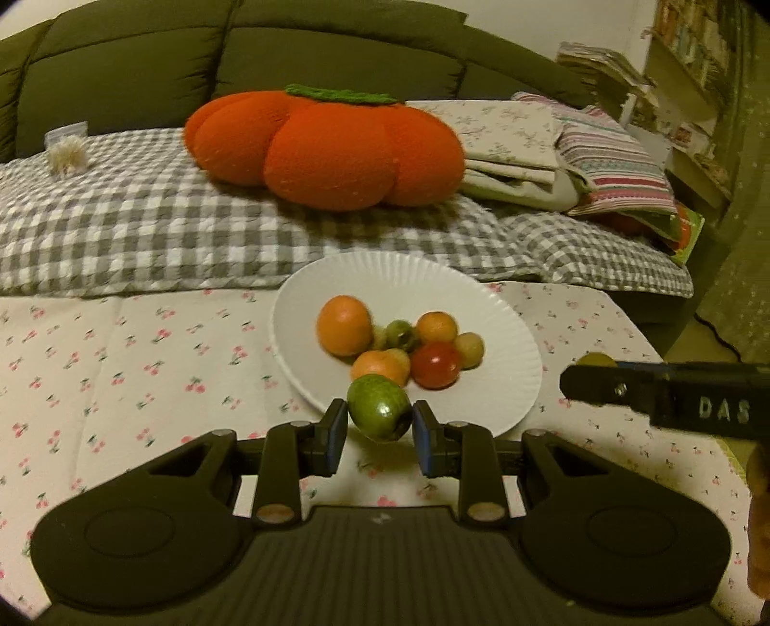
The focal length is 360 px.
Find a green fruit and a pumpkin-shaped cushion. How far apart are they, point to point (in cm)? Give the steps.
Green fruit: pixel (380, 407), depth ≈ 14.2 cm
Pumpkin-shaped cushion: pixel (327, 145), depth ≈ 29.5 cm
Gap across the image ≈ 20.1 cm
Depth gap = 29.5 - 14.2 = 15.3 cm
Total distance = sqrt(gap across the image^2 + depth gap^2) = sqrt(20.1^2 + 15.3^2) = 25.3 cm
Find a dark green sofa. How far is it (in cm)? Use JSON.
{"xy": [240, 44], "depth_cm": 58.0}
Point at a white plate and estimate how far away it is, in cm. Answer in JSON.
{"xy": [506, 336], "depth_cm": 29.5}
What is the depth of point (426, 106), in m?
0.64
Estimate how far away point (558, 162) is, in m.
0.55
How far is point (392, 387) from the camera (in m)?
0.15
